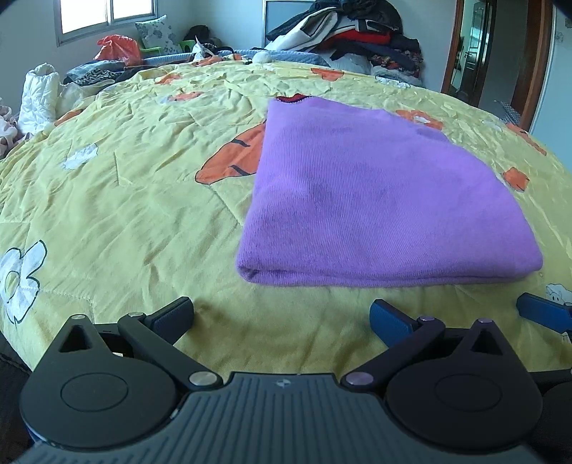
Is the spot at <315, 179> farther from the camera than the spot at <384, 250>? Yep.
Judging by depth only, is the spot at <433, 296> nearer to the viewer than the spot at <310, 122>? Yep.
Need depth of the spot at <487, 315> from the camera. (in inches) 5.3 inches.
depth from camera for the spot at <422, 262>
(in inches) 5.8 inches.
